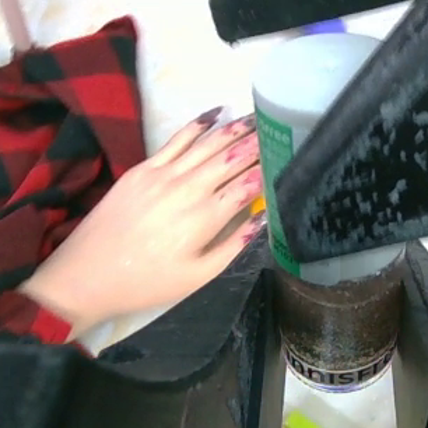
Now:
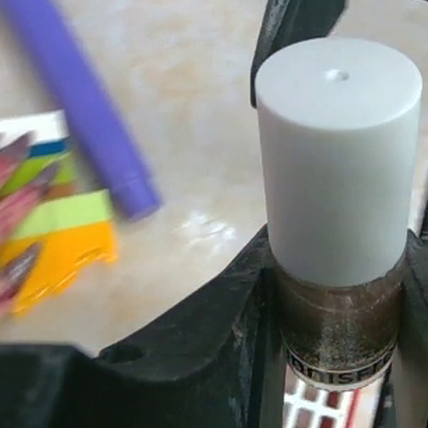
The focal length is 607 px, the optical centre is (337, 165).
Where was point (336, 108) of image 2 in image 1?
moved
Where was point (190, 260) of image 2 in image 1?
hidden
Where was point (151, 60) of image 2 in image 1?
hidden
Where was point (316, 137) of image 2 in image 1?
moved
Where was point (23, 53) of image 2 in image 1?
hidden
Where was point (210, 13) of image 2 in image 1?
out of view
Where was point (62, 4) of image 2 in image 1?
hidden
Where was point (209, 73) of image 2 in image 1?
out of view
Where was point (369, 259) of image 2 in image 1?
moved
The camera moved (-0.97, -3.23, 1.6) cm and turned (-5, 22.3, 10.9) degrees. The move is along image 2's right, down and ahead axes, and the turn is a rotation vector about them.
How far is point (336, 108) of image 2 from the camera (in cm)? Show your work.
Match in image 1: it moved, so can't triangulate
Estimated depth ≈ 7.8 cm
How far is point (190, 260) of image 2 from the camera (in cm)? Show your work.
Match in image 1: hidden, so can't triangulate
Estimated depth ≈ 39.7 cm
